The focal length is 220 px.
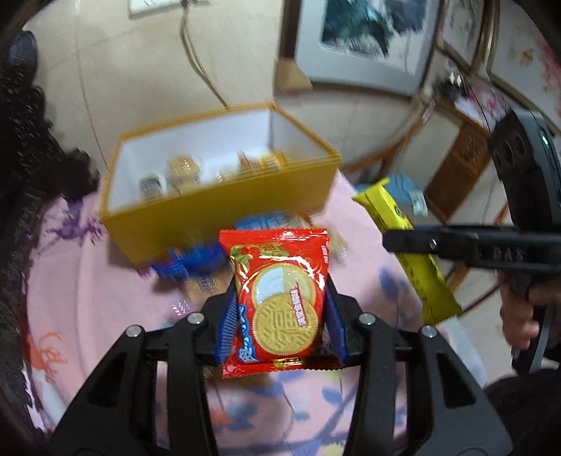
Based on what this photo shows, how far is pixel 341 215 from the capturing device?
0.380 meters

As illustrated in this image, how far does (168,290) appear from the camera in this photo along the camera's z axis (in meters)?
0.258

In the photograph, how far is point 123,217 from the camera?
0.192 m

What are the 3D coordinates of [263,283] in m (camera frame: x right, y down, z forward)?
(-0.008, 0.029, 0.102)

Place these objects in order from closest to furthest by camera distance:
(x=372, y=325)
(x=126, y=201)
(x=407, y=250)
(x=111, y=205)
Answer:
(x=372, y=325) → (x=407, y=250) → (x=111, y=205) → (x=126, y=201)

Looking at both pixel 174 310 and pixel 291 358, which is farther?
pixel 174 310

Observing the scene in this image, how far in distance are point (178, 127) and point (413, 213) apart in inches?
34.39

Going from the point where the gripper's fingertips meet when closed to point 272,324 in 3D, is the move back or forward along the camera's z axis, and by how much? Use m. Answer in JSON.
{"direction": "back", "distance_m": 0.037}

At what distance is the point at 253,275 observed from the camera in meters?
0.104

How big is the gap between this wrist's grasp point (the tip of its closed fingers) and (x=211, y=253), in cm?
11.8

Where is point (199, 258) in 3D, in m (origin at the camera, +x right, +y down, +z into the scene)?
(-0.089, 0.039, 0.225)

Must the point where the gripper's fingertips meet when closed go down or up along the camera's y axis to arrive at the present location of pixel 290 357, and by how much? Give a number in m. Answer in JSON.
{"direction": "down", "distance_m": 0.032}

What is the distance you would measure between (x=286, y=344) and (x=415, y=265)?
0.114 metres

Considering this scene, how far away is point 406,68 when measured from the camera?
55.6 centimetres

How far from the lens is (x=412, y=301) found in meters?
0.276

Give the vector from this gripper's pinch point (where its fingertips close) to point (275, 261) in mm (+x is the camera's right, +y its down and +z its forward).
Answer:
(-2, -15, -22)

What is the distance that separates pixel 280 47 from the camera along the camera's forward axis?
1.304 feet

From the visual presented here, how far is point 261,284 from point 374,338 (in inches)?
2.30

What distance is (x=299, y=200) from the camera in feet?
1.036

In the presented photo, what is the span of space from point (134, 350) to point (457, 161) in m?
1.056

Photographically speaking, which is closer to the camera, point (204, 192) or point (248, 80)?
point (204, 192)

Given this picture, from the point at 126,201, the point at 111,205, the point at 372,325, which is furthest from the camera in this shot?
the point at 126,201

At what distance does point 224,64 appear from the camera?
0.388 meters

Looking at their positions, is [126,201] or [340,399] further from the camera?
[126,201]

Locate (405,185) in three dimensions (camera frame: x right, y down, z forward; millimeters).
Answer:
(579, -177, 865)

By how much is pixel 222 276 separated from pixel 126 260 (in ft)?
0.583

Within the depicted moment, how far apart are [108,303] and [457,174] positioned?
115.5 centimetres
